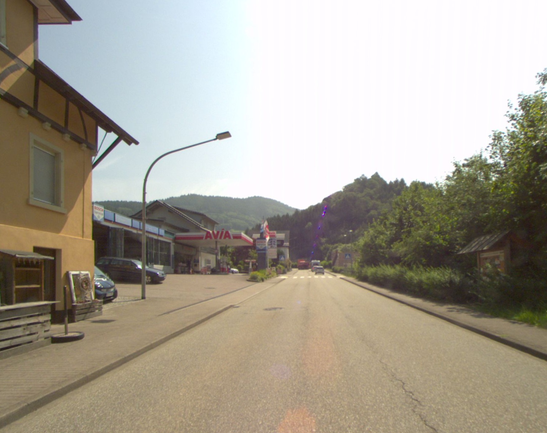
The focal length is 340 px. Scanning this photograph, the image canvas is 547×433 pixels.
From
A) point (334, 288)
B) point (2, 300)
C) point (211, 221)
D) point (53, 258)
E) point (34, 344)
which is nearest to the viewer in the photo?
point (34, 344)

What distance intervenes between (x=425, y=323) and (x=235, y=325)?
18.6ft

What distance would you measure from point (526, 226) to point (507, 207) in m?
0.92

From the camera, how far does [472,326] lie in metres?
8.14

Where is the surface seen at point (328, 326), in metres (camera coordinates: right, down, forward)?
(1.52, 2.98, 8.69)

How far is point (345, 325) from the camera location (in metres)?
8.93

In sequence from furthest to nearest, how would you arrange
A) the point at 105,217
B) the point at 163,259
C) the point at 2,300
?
1. the point at 163,259
2. the point at 105,217
3. the point at 2,300

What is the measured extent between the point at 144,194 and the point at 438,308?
514 inches

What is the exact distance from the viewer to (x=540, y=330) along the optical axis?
23.1ft

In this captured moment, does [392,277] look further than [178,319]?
Yes

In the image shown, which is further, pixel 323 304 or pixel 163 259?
pixel 163 259

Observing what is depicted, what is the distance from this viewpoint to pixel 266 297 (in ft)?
61.5

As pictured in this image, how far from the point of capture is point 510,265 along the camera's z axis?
1044 centimetres

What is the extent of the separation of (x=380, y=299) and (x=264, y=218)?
85.7 feet

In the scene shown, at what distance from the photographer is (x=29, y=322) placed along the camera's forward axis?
6387mm

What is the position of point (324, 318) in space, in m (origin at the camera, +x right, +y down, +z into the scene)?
(1.62, 3.18, 10.10)

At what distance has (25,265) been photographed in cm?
821

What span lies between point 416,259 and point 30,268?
56.7 ft

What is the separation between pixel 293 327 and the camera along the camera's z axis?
8.80 metres

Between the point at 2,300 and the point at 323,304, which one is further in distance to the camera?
the point at 323,304

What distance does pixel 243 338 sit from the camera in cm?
784

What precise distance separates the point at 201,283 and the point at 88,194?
15413 mm

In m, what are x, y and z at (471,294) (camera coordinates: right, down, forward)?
(8.03, 3.11, 12.51)
